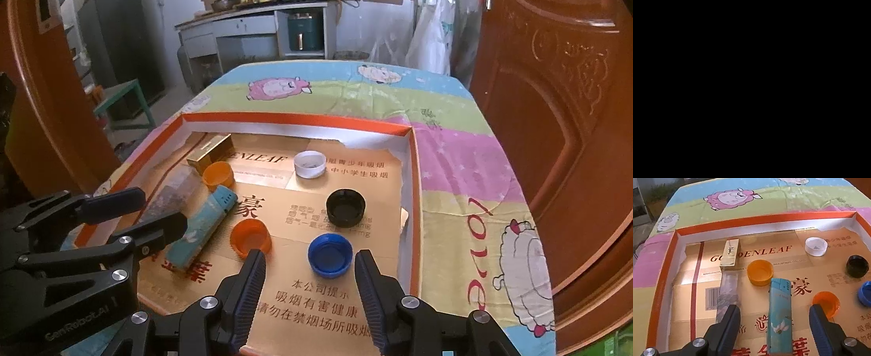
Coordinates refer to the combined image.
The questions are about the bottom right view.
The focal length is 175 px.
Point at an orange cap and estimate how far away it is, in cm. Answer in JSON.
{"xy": [825, 300], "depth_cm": 17.9}
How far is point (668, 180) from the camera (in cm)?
145.9
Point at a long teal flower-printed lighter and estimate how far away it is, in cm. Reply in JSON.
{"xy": [779, 318], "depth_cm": 16.1}
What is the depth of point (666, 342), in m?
0.145
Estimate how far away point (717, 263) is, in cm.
22.3
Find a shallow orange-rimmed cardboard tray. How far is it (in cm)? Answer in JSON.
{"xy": [662, 289], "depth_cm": 17.1}
